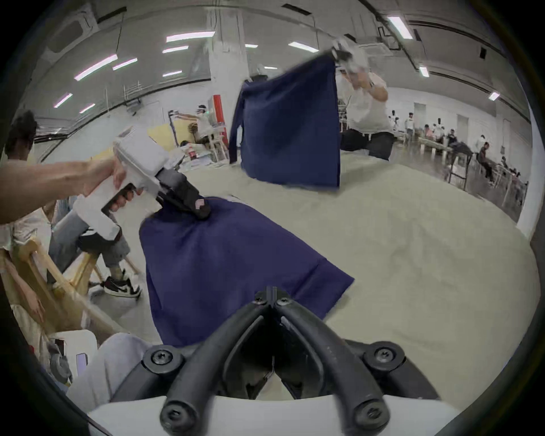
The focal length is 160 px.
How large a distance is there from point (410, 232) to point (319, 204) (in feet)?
0.751

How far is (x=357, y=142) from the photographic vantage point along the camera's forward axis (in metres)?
1.064

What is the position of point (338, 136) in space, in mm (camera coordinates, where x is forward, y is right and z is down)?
(386, 181, -227)

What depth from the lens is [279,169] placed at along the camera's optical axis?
511 mm

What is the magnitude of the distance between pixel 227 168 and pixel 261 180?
329mm

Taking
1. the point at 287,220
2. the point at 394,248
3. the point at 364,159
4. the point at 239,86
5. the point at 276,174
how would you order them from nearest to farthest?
the point at 394,248 → the point at 287,220 → the point at 276,174 → the point at 364,159 → the point at 239,86

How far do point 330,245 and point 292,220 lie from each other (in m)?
0.107

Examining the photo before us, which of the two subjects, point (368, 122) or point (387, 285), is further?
point (368, 122)

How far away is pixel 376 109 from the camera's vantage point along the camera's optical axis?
81.0 cm

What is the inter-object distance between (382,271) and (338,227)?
0.128 meters

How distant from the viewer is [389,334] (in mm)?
128

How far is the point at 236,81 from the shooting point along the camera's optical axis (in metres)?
3.255

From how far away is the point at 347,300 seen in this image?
0.183 metres

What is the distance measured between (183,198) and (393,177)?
70.5cm

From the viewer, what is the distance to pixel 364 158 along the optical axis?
2.476 feet

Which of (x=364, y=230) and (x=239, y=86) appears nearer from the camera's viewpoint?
(x=364, y=230)

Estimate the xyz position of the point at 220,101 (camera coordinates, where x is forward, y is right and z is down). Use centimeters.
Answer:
(356.6, -142.6, -322.4)

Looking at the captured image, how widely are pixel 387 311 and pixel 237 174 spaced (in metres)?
0.675

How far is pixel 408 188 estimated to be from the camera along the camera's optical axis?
1.408 ft

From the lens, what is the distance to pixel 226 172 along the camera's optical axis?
0.738 metres

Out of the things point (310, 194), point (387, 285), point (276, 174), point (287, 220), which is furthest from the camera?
point (276, 174)

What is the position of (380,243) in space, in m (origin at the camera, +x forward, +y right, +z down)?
(0.255, 0.201, 0.046)

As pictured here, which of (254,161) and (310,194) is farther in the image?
(254,161)
